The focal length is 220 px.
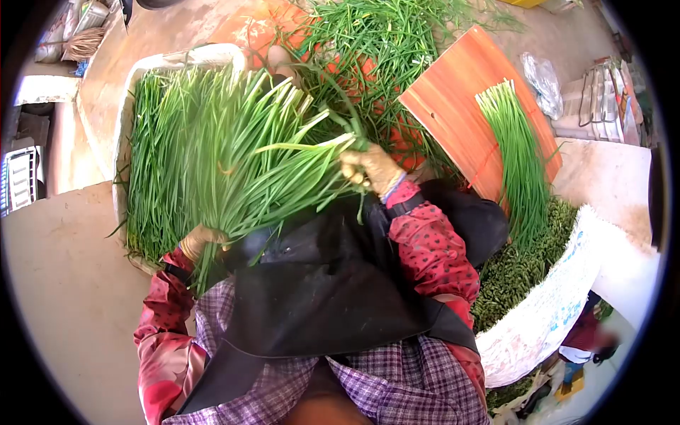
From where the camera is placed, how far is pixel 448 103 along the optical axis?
1.390 ft

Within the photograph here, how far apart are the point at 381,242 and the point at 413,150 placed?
1.361 feet

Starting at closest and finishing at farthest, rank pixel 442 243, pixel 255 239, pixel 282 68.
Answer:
pixel 442 243, pixel 255 239, pixel 282 68

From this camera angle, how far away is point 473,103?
1.364 feet

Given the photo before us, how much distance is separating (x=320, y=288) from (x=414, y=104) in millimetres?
421

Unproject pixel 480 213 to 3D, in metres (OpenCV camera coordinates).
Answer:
(0.296, 0.027, 0.369)

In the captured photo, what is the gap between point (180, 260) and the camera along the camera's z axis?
0.334 meters

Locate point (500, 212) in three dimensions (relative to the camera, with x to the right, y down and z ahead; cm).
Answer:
(33.1, 2.5, 34.2)

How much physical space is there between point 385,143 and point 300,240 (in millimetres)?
474

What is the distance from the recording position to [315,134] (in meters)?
0.706

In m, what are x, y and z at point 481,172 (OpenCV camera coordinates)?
(0.375, -0.070, 0.458)

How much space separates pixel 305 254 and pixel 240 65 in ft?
1.326

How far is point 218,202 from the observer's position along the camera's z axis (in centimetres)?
35.9

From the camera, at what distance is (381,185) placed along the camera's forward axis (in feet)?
1.204

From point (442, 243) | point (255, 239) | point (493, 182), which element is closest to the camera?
point (442, 243)

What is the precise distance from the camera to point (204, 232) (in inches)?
14.05

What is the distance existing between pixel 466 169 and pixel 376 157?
0.910ft

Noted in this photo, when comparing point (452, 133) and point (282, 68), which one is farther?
point (282, 68)

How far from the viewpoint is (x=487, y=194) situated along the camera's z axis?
47.4 centimetres

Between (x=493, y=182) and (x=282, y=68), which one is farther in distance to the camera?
(x=282, y=68)

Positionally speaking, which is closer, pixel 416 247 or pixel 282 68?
pixel 416 247

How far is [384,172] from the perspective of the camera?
0.347m

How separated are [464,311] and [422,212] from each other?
17.7cm
